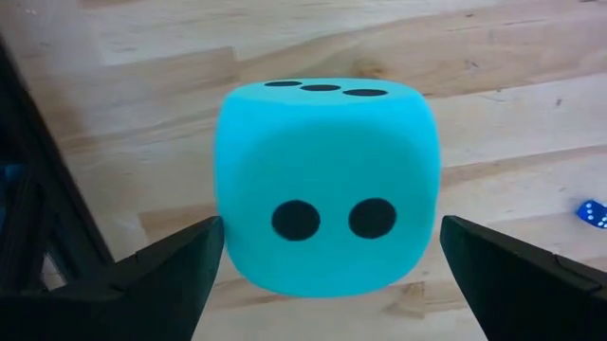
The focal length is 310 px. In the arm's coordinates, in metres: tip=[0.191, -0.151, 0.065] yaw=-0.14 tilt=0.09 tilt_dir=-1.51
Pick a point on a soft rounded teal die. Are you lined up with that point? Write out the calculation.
Soft rounded teal die: at (326, 185)
Spot straight below the gripper: (334, 226)
Error right in the picture ≈ -0.004 m
Error up in the picture ≈ 0.022 m
Picture right, in the arm's axes = (cos(yaw), sin(yaw)) = (cos(-0.14), sin(-0.14)) = (0.990, -0.140)
Picture up, in the arm's axes = (-sin(yaw), cos(yaw)) = (0.140, 0.990)
Move = error right · picture right + error up · picture up = -0.004 · (0.990, -0.140) + 0.022 · (0.140, 0.990) = (-0.001, 0.022) m
Goal = tip + move = (0.191, -0.151) + (-0.001, 0.022) = (0.190, -0.129) m
Length of the move = √((-0.001)² + 0.022²) = 0.022 m
Lined up (within 0.02 m)? 0.022 ≥ 0.02, so no
